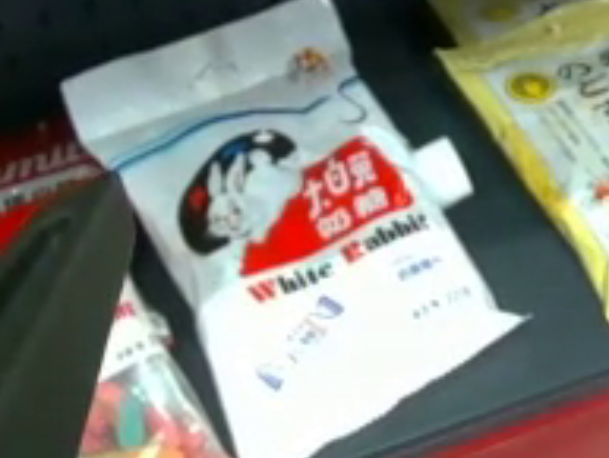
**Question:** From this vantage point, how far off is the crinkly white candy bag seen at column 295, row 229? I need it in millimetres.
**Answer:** 462 mm.

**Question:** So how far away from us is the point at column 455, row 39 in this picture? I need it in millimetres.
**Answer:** 592 mm.

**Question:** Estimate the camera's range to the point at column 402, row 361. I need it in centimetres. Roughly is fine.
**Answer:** 44 cm.

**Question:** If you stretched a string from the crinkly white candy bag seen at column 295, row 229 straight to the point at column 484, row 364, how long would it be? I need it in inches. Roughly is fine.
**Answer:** 4 in.

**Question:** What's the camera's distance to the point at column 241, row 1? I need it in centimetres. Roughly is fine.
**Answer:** 59 cm.

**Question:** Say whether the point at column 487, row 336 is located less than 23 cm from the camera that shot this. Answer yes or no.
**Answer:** No.

